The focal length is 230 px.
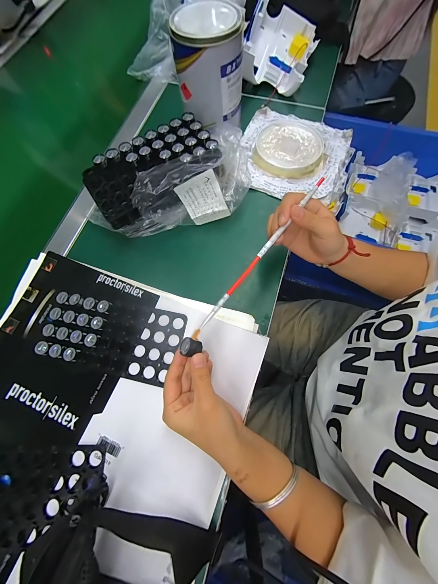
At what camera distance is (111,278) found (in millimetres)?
359

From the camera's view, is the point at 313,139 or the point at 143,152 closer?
the point at 143,152

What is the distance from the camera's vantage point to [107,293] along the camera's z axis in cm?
34.9

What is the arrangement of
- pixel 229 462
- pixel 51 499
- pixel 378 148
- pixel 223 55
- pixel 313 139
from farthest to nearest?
pixel 378 148
pixel 313 139
pixel 223 55
pixel 51 499
pixel 229 462

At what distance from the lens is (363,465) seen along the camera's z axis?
22.1 cm

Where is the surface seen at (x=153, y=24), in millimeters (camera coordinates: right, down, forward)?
(-142, -574, 500)

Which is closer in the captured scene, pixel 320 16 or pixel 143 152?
pixel 143 152

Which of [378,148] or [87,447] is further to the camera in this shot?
[378,148]

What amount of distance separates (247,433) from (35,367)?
11.70 inches

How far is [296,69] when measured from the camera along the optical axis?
1.515 ft

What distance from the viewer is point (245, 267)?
0.368 metres

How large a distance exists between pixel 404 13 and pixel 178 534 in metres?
1.148

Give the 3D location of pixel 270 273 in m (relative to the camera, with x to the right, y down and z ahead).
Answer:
(0.078, -0.028, 0.357)

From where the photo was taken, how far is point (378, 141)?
27.15 inches

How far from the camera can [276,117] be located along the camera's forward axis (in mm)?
463

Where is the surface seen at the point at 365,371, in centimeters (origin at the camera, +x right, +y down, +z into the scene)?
(18.4, 10.0, 29.2)

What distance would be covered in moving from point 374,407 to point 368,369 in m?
0.050

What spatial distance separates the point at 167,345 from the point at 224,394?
0.099m

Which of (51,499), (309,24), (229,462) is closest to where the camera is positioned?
(229,462)

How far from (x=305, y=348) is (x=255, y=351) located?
218mm

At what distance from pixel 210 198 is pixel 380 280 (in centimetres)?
28.3

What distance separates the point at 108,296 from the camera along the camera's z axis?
0.346 metres

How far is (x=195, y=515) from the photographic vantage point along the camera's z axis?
0.858 feet
